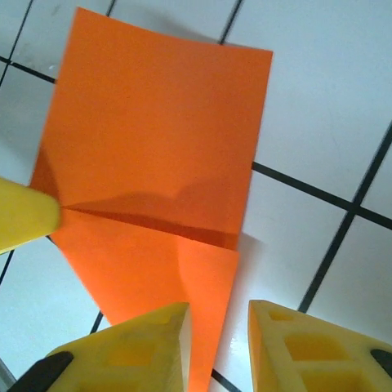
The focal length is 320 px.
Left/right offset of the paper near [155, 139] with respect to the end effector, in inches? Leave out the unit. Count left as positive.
1.3

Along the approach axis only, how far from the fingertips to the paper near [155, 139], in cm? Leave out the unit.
10.8

